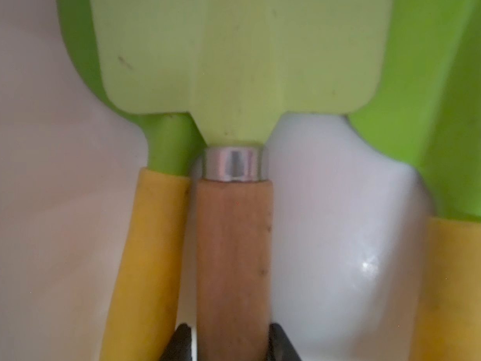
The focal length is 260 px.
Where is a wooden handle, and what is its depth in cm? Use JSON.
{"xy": [245, 333], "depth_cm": 7.1}
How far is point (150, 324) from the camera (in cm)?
7.7
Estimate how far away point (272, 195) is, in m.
0.071
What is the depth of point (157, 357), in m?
0.078
